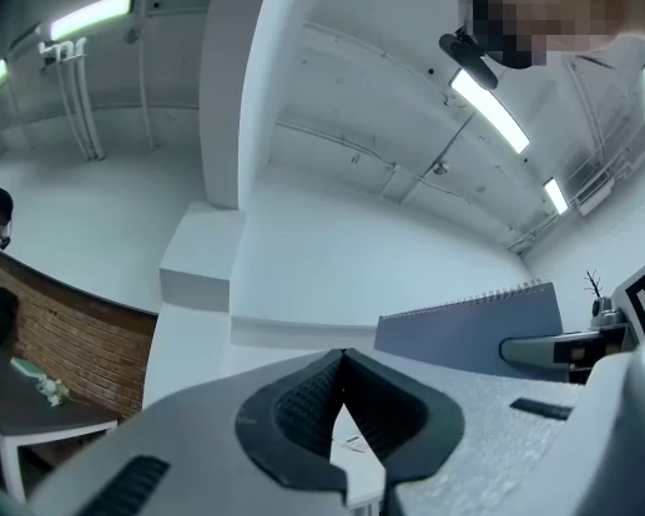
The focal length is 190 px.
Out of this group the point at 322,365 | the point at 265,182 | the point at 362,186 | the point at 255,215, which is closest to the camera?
the point at 322,365

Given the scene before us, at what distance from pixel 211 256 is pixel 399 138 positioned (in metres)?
2.191

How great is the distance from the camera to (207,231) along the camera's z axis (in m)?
1.093

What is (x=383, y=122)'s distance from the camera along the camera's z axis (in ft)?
5.613

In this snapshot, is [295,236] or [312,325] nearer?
[312,325]

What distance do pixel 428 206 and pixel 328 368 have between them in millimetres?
2823

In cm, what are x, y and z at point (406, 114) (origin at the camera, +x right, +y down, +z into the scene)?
(86.1, -154.1, 159.1)

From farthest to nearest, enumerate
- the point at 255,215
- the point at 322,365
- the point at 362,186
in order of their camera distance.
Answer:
the point at 362,186 > the point at 255,215 > the point at 322,365

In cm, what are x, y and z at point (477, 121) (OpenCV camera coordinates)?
(170.7, -155.5, 143.0)

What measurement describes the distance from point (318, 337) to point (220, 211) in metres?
1.110

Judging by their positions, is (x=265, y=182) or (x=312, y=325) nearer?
(x=312, y=325)

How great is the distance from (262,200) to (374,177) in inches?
51.90

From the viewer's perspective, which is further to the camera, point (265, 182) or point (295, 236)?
point (265, 182)

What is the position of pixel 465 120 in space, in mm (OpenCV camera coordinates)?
(1580, -1567, 1481)

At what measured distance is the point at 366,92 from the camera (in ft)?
4.864

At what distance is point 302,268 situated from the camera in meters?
1.363

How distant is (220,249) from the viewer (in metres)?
1.052

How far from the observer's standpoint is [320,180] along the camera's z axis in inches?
80.37

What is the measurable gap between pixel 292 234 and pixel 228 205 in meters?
0.528

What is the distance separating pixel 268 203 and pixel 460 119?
7.429ft

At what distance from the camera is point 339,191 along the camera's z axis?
2035 millimetres

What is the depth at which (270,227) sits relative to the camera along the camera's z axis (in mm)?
1482

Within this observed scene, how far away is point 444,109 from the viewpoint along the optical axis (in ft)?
4.722
